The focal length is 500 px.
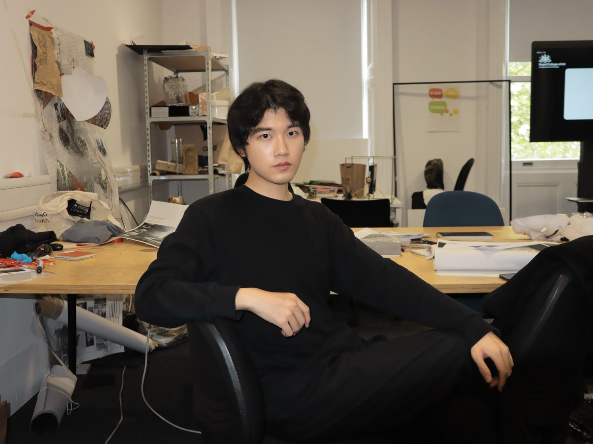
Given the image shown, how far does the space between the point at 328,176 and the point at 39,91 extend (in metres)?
3.08

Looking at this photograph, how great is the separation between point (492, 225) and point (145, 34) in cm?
308

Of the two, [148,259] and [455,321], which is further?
[148,259]

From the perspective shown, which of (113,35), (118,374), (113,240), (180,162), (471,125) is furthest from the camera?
(471,125)

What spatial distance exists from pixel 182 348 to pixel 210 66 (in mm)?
1972

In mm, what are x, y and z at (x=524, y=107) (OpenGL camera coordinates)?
(2406, 1216, -5285)

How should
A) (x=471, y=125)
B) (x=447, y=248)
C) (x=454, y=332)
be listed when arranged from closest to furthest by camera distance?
(x=454, y=332), (x=447, y=248), (x=471, y=125)

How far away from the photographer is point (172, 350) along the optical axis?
272 cm

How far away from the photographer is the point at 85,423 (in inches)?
77.6

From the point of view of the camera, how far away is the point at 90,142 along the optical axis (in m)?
2.72

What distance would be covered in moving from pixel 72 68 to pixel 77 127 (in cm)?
29

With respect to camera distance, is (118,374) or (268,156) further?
(118,374)

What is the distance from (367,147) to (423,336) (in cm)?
405

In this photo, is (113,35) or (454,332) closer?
(454,332)

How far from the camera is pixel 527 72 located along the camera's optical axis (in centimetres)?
519

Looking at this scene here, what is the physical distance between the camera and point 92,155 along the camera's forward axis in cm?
272

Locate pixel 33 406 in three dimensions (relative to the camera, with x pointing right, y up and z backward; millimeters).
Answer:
(-1101, -772, -2109)

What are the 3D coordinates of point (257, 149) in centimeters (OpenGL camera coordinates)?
(-9, 17, -119)

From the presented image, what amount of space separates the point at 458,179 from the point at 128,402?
372 cm

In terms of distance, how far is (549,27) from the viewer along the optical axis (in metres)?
5.08

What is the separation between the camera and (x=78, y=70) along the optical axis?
8.32ft

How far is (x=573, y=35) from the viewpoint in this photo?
16.7ft

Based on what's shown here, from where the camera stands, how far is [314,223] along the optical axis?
1.24 metres
